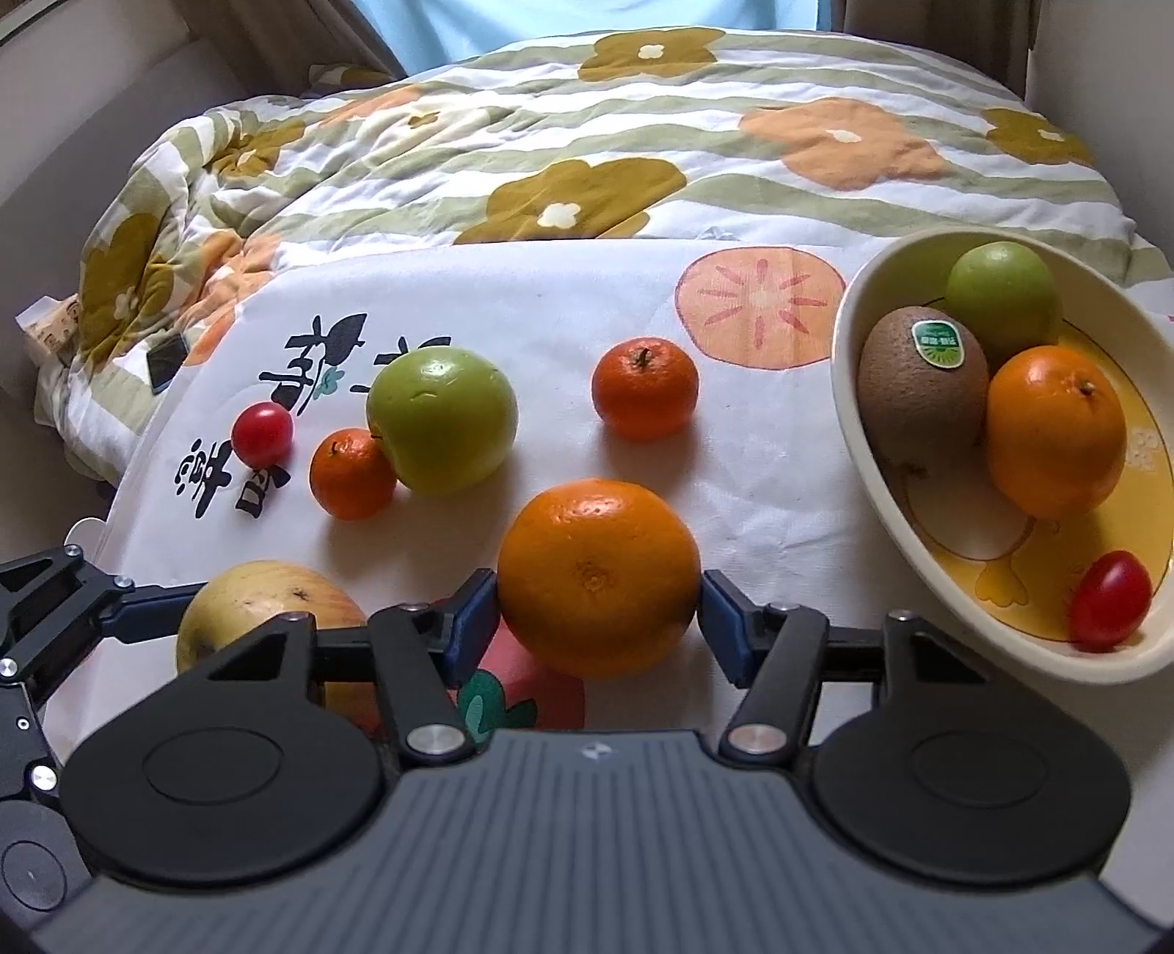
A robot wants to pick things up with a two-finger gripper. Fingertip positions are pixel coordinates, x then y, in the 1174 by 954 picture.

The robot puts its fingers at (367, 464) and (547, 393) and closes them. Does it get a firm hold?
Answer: Yes

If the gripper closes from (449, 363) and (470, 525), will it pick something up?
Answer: Yes

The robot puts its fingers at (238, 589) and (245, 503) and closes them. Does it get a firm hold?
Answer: No

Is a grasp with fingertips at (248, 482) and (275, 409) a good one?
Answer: Yes

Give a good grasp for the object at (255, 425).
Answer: [[238, 487], [306, 400]]

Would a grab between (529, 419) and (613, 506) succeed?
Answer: No

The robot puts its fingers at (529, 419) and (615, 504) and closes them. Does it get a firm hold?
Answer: No

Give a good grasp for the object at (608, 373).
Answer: [[621, 466], [695, 357]]

